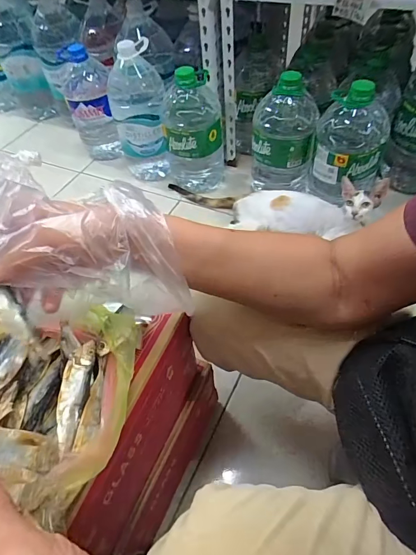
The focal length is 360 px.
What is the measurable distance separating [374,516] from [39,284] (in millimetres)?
344

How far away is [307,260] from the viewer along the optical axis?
35.6cm

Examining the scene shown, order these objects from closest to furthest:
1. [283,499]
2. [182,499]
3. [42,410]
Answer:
1. [283,499]
2. [42,410]
3. [182,499]

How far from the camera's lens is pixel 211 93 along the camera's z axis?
38.87 inches

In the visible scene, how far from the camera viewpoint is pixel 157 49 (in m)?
1.140

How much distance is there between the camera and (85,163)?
4.302 feet

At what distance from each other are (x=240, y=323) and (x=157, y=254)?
148 millimetres

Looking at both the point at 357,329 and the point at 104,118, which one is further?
the point at 104,118

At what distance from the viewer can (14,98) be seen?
1538 millimetres

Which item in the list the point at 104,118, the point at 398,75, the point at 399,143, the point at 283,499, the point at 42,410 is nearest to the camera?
the point at 283,499

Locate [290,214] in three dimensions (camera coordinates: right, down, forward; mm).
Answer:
(213, -161, 928)

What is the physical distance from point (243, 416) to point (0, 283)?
0.546 m

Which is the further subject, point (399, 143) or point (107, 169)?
point (107, 169)

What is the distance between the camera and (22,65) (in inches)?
52.58

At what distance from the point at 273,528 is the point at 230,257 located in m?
0.218

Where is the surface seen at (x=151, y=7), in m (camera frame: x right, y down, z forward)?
(-0.158, -0.760, 1.012)

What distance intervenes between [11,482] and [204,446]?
1.792 ft

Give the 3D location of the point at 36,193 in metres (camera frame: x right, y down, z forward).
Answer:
(-0.137, -0.067, 0.287)

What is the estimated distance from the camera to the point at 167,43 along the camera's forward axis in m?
1.141

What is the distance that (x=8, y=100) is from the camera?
5.080ft

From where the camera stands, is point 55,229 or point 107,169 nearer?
point 55,229

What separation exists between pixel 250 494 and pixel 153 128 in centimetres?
97.9

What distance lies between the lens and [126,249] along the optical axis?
0.287 meters
